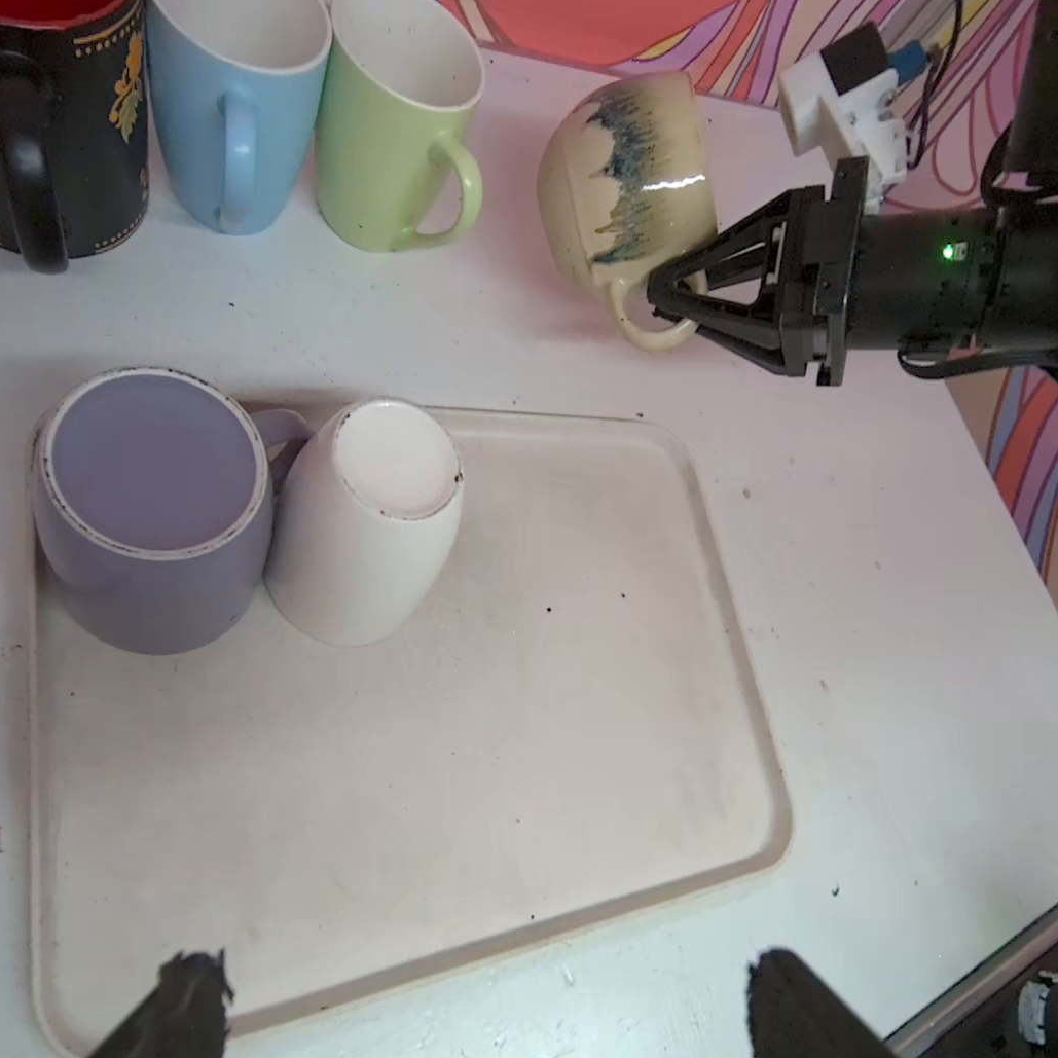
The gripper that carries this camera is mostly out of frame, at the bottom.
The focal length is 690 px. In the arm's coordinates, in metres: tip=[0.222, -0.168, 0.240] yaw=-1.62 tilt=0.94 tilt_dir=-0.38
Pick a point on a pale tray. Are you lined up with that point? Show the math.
Pale tray: at (391, 809)
Where the gripper would land if lowered straight down: (261, 953)
Error right in the image ≈ 0.052 m
Error up in the image ≈ 0.057 m
Image right, in the arm's axes = (cos(yaw), sin(yaw)) = (cos(-1.62), sin(-1.62)) = (-0.049, -0.999)
Image up, in the arm's axes = (-sin(yaw), cos(yaw)) = (0.999, -0.049)
Move = error right × image right + error up × image up = 0.052 × (-0.049, -0.999) + 0.057 × (0.999, -0.049) = (0.054, -0.055) m
Target = tip + move = (0.222, -0.168) + (0.054, -0.055) = (0.276, -0.223) m
Distance to move = √(0.054² + (-0.055)²) = 0.077 m
Lined up (within 0.02 m)? 0.077 ≥ 0.02, so no
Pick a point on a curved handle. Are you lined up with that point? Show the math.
Curved handle: at (240, 119)
Where the gripper would land if lowered straight down: (261, 953)
Error right in the image ≈ -0.059 m
Error up in the image ≈ 0.315 m
Image right, in the arm's axes = (cos(yaw), sin(yaw)) = (cos(-1.62), sin(-1.62)) = (-0.049, -0.999)
Image up, in the arm's axes = (-sin(yaw), cos(yaw)) = (0.999, -0.049)
Move = error right × image right + error up × image up = -0.059 × (-0.049, -0.999) + 0.315 × (0.999, -0.049) = (0.318, 0.044) m
Target = tip + move = (0.222, -0.168) + (0.318, 0.044) = (0.540, -0.124) m
Distance to move = √(0.318² + 0.044²) = 0.321 m
Lined up (within 0.02 m)? 0.321 ≥ 0.02, so no
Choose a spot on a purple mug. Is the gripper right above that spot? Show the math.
Purple mug: at (157, 471)
Where the gripper would land if lowered straight down: (261, 953)
Error right in the image ≈ -0.064 m
Error up in the image ≈ 0.150 m
Image right, in the arm's axes = (cos(yaw), sin(yaw)) = (cos(-1.62), sin(-1.62)) = (-0.049, -0.999)
Image up, in the arm's axes = (-sin(yaw), cos(yaw)) = (0.999, -0.049)
Move = error right × image right + error up × image up = -0.064 × (-0.049, -0.999) + 0.150 × (0.999, -0.049) = (0.153, 0.057) m
Target = tip + move = (0.222, -0.168) + (0.153, 0.057) = (0.375, -0.111) m
Distance to move = √(0.153² + 0.057²) = 0.163 m
Lined up (within 0.02 m)? 0.163 ≥ 0.02, so no
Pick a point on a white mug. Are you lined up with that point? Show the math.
White mug: at (370, 505)
Where the gripper would land if lowered straight down: (261, 953)
Error right in the image ≈ 0.009 m
Error up in the image ≈ 0.144 m
Image right, in the arm's axes = (cos(yaw), sin(yaw)) = (cos(-1.62), sin(-1.62)) = (-0.049, -0.999)
Image up, in the arm's axes = (-sin(yaw), cos(yaw)) = (0.999, -0.049)
Move = error right × image right + error up × image up = 0.009 × (-0.049, -0.999) + 0.144 × (0.999, -0.049) = (0.143, -0.016) m
Target = tip + move = (0.222, -0.168) + (0.143, -0.016) = (0.365, -0.184) m
Distance to move = √(0.143² + (-0.016)²) = 0.144 m
Lined up (within 0.02 m)? 0.144 ≥ 0.02, so no
